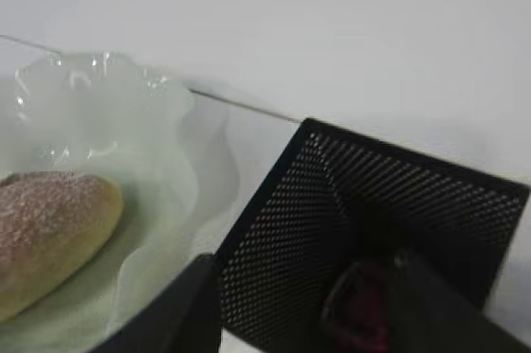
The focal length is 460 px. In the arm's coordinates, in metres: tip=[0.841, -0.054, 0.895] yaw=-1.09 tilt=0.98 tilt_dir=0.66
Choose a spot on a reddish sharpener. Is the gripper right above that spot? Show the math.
Reddish sharpener: pixel (360, 308)
Spot straight below the gripper: (353, 336)
Offset right in the image ≈ 0.004 m
Offset up in the image ≈ 0.012 m
Image right, in the arm's axes = (cos(yaw), sin(yaw)) = (cos(-1.09), sin(-1.09)) = (0.462, -0.887)
Image up, in the arm's axes = (-sin(yaw), cos(yaw)) = (0.887, 0.462)
Move = offset right * image right + offset up * image up = 0.004 * (0.462, -0.887) + 0.012 * (0.887, 0.462) = (0.012, 0.002) m
Goal = tip + move = (0.841, -0.054) + (0.012, 0.002) = (0.853, -0.052) m
Distance to move = sqrt(0.012^2 + 0.002^2) = 0.012 m
Lined up (within 0.02 m)? 0.012 < 0.02, so yes
